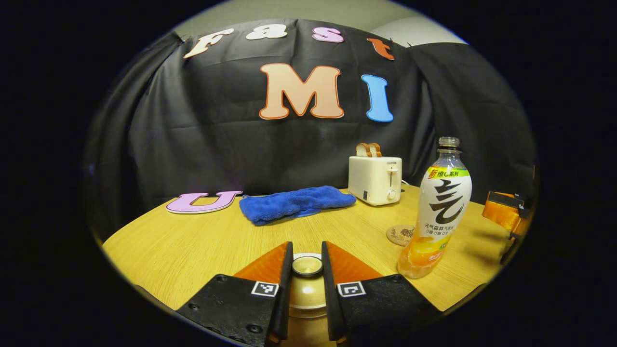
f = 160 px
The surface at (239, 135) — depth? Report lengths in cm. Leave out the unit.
54.5

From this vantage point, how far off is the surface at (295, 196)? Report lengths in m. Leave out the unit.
0.421

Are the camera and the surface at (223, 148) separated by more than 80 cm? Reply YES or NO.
NO.

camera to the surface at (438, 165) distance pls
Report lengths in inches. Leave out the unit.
4.3

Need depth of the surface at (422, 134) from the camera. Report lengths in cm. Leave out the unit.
62.5

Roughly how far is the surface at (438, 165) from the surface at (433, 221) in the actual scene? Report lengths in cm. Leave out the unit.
6.1

